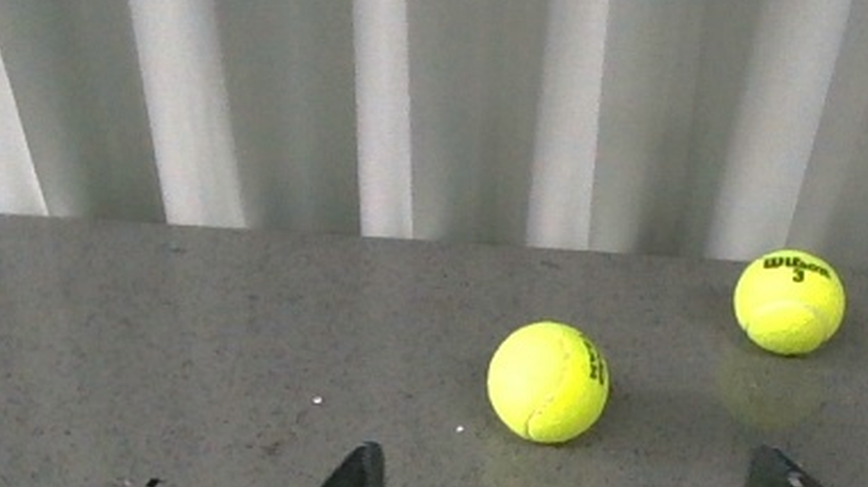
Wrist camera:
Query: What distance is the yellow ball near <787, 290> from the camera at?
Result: From the viewpoint of this photo, the yellow ball near <787, 290> is 22.7 in away.
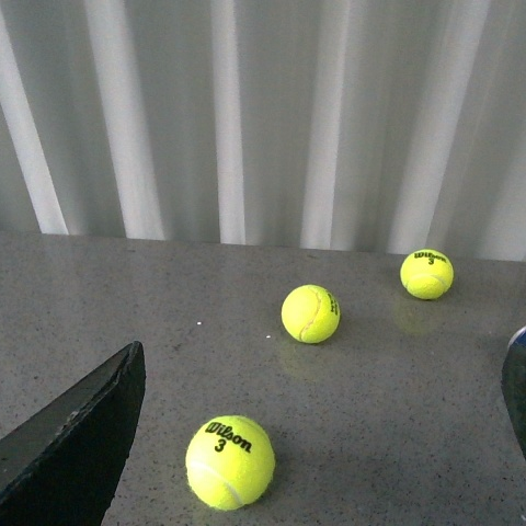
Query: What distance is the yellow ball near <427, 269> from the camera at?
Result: From the viewpoint of this photo, the yellow ball near <427, 269> is 22.6 in away.
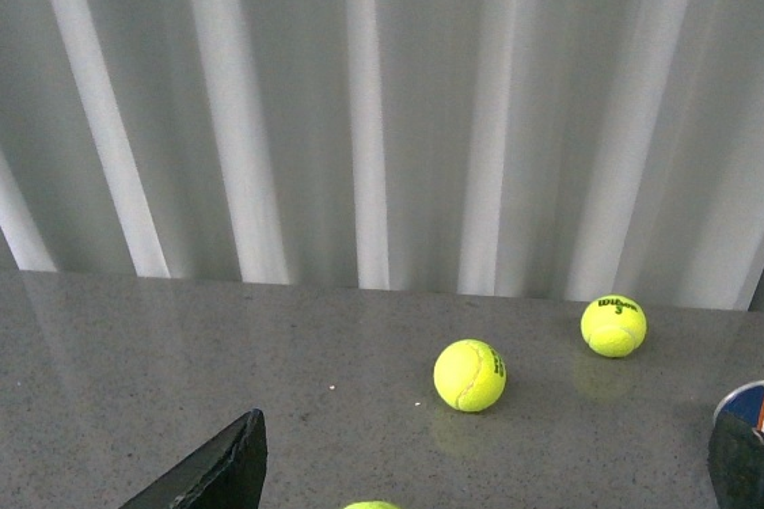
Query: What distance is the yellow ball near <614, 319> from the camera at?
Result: From the viewpoint of this photo, the yellow ball near <614, 319> is 22.7 in away.
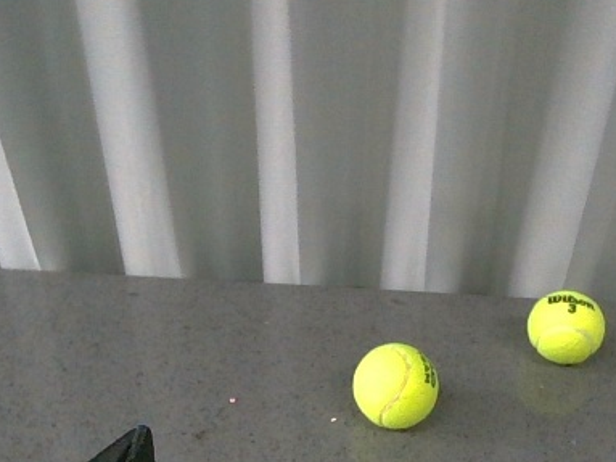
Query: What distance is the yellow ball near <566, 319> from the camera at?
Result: From the viewpoint of this photo, the yellow ball near <566, 319> is 22.7 in away.
